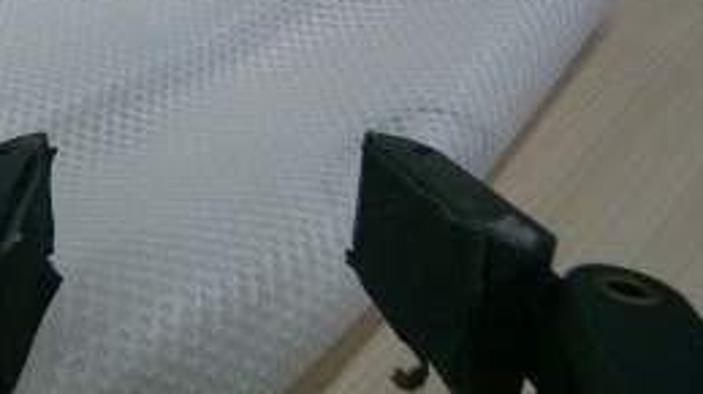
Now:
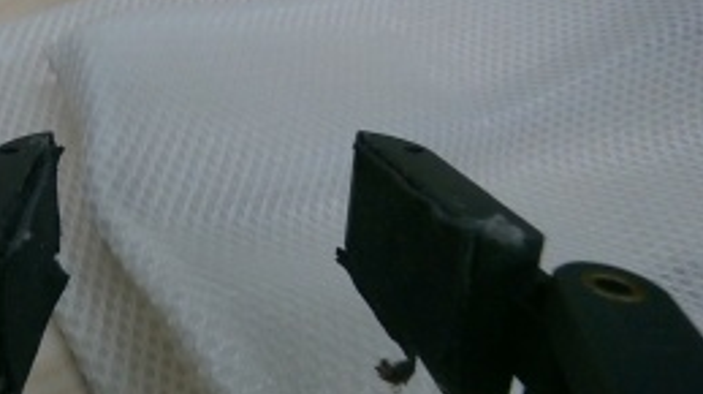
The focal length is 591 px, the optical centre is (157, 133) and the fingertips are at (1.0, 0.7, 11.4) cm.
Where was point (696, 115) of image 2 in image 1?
out of view
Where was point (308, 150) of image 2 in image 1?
[1, 119]
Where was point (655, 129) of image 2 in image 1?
[354, 6]
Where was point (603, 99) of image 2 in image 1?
out of view
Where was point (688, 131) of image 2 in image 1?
[382, 1]
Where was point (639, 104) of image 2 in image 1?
out of view
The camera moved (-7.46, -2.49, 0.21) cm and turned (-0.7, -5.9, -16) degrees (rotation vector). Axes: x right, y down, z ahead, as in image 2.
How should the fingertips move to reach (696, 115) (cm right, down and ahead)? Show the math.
Same point in image 1: out of view, so can't triangulate
Estimated depth ≈ 22.1 cm
Right of the camera ≈ 20.4 cm
Down from the camera ≈ -0.7 cm
From the fingertips = (right, down, depth) - fingertips = (20.4, -0.7, 22.1) - (1.0, 0.7, 11.4) = (19.4, -1.4, 10.7) cm
Would the fingertips close on that exact spot? no
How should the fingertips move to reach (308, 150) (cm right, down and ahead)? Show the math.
Same point in image 1: (1, 119)
Lens distortion: small
Corrected for the turn = (1, 119) rotated by (0.7, 5.9, 16) degrees = (74, 79)
Parallax in x = 74 - 308 = -234 px
Pixels from centre = 74 - 157 = -83 px
Depth = (focal length * move right - pixels from centre * move ahead) / parallax = (591 * (-7.46) - (-83) * 0.21) / (-234) = (-4408.86 - (-17.43)) / (-234) = -4391.43 / (-234) = 18.8 cm
Right of the camera = (x - centre x) * depth / focal length = (308 - 157) * 18.8 / 591 = 4.8 cm
Down from the camera = (y - centre y) * depth / focal length = (150 - 133) * 18.8 / 591 = 0.5 cm
From the fingertips = (right, down, depth) - fingertips = (4.8, 0.5, 18.8) - (1.0, 0.7, 11.4) = (3.8, -0.2, 7.4) cm
Would the fingertips close on that exact spot? no
